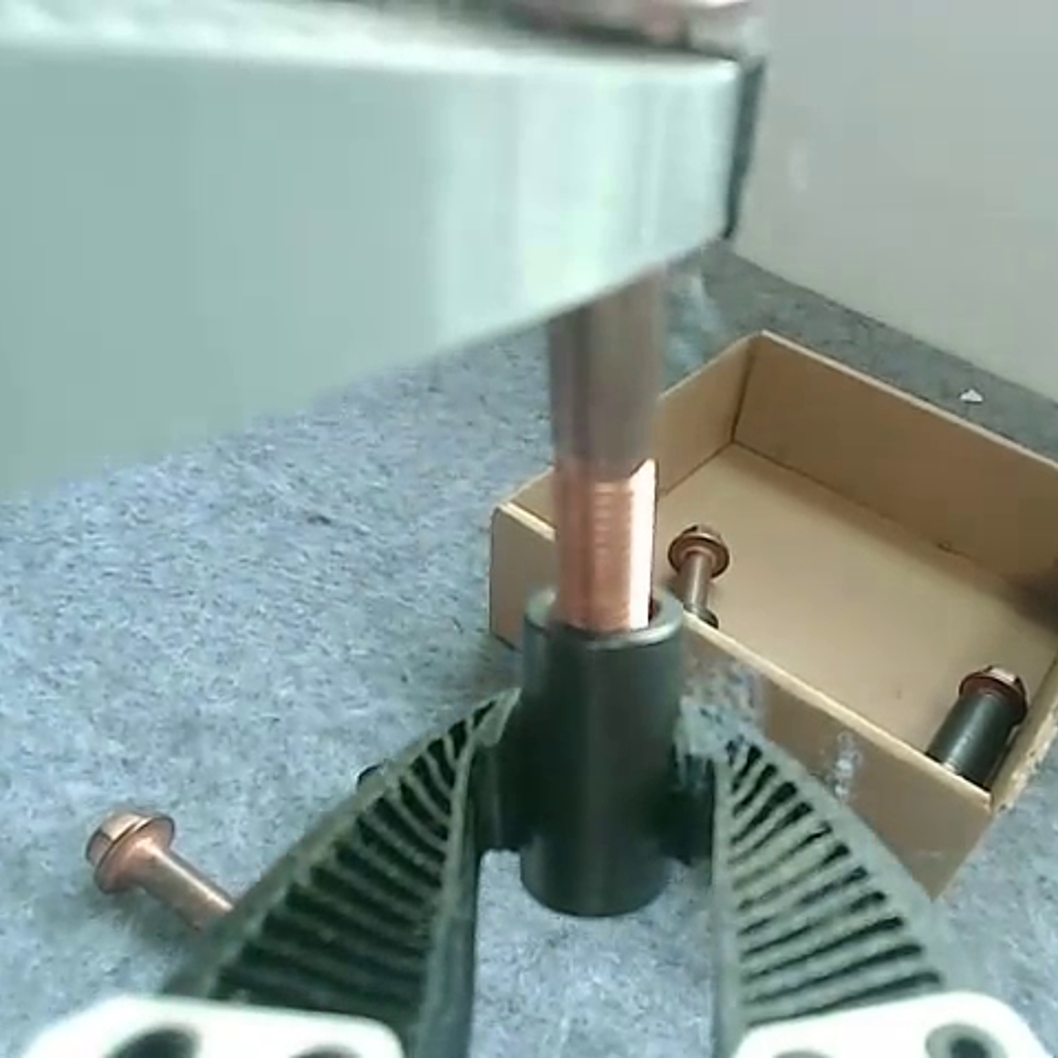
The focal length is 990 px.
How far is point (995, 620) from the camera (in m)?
0.353
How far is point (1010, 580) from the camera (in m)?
0.368
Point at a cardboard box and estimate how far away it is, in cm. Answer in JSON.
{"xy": [918, 552], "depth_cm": 37.6}
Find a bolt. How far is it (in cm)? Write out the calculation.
Position in the image: (128, 849)
Edges: (90, 836), (221, 888)
Apparent size = √((221 - 90)² + (888 - 836)²) = 141 px
Actual size ≈ 3.2 cm
Depth = focal length × actual size / apparent size = 990 × 3.2 / 141 = 22.5 cm
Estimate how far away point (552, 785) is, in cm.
11.0
